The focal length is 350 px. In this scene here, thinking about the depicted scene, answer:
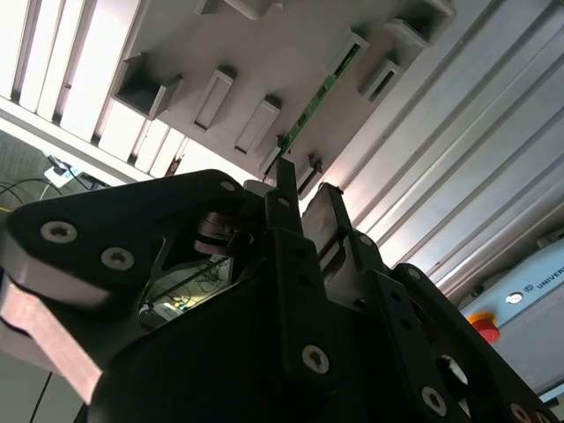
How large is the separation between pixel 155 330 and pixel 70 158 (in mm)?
361

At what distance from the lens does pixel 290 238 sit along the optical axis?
97mm

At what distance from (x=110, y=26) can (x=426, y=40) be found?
25.7 centimetres

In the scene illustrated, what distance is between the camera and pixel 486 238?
0.390 m

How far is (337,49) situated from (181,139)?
0.170 meters

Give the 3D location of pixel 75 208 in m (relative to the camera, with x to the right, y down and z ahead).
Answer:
(-0.047, 0.000, 0.079)

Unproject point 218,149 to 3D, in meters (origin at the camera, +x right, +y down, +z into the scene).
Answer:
(-0.061, -0.058, 0.341)

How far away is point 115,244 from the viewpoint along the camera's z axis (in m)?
0.075

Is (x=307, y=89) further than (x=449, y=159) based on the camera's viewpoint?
No

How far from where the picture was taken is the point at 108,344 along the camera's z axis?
0.216 feet

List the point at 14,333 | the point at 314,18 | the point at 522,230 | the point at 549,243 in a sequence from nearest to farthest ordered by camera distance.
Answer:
1. the point at 14,333
2. the point at 314,18
3. the point at 549,243
4. the point at 522,230

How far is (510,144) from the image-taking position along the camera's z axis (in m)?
0.332

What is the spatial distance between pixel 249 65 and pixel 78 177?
118.5cm

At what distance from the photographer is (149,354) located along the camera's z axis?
6.0 cm

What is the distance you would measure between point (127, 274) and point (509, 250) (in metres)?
0.441

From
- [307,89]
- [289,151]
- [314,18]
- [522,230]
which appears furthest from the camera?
[522,230]

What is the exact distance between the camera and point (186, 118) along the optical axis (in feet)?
1.072

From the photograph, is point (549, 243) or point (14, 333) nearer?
point (14, 333)

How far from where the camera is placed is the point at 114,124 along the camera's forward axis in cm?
34.2

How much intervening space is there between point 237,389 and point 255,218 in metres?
0.060

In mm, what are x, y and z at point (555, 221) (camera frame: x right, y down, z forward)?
(297, 14, 373)

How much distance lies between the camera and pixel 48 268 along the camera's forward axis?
0.065 meters
